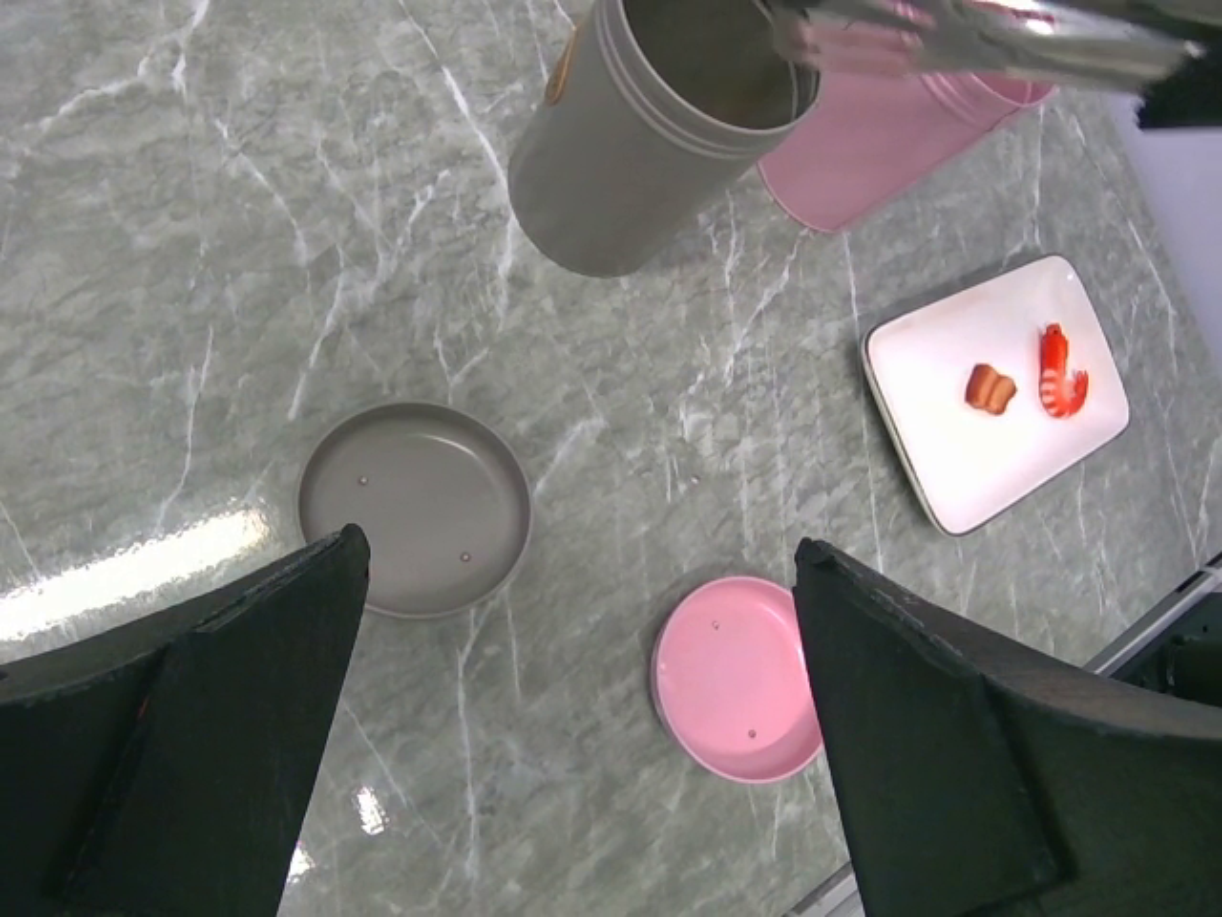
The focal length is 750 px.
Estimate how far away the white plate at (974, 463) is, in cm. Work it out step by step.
Physical size: about 15.3 cm
Opposite edges: (959, 292), (1038, 485)
Size in the image = sqrt((1038 - 959)^2 + (485 - 292)^2) = 209 px
Depth = focal length * physical size / size in the image = 750 * 15.3 / 209 = 54.9 cm
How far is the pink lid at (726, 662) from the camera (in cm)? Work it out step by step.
Physical size: about 11.0 cm
Opposite edges: (709, 584), (752, 782)
Size in the image = sqrt((752 - 709)^2 + (782 - 584)^2) = 203 px
Depth = focal length * physical size / size in the image = 750 * 11.0 / 203 = 40.6 cm
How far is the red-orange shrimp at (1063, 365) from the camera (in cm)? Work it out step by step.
Physical size: about 6.8 cm
Opposite edges: (1063, 331), (1063, 417)
Size in the image = 417 - 331 = 86 px
Depth = focal length * physical size / size in the image = 750 * 6.8 / 86 = 59.3 cm
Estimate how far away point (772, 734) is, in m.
0.430
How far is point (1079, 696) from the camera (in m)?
0.072
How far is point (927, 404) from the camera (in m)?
0.532
